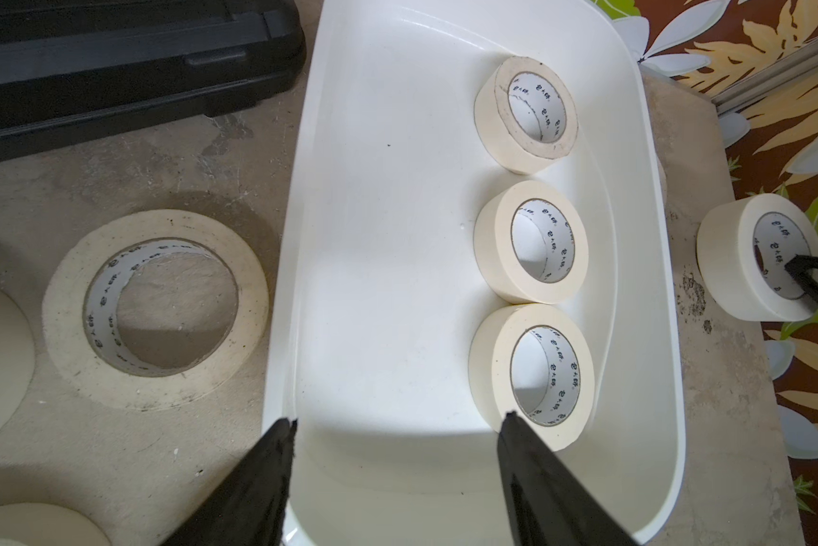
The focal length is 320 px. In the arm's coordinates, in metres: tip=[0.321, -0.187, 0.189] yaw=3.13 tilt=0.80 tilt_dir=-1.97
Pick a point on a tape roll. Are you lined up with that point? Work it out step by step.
Tape roll: pixel (94, 360)
Going straight down, the gripper lands at: (323, 380)
Gap right in the image ≈ -0.132 m
Gap up in the image ≈ 0.017 m
Image right, in the arm's axes = (cos(yaw), sin(yaw)) = (cos(3.13), sin(3.13)) = (-1.000, 0.012)
Image up, in the arm's axes = (-sin(yaw), cos(yaw)) = (-0.012, -1.000)
Move = gap right · image right + gap up · image up = -0.132 · (-1.000, 0.012) + 0.017 · (-0.012, -1.000) = (0.132, -0.019) m
Goal = tip + move = (0.321, -0.187) + (0.132, -0.019) = (0.453, -0.206) m
Distance to move = √(0.132² + (-0.019)²) = 0.133 m
Lined up (within 0.02 m)? 0.133 ≥ 0.02, so no
